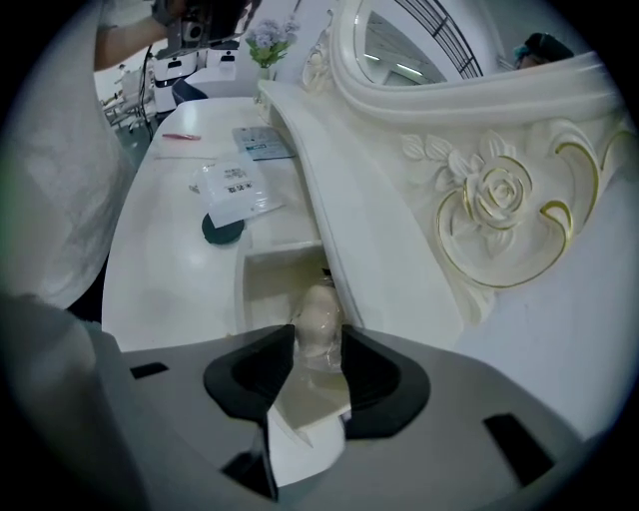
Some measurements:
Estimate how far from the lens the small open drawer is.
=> 171 millimeters.
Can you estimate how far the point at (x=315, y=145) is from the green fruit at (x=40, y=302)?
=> Not visible.
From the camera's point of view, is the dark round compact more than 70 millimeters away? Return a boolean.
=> True
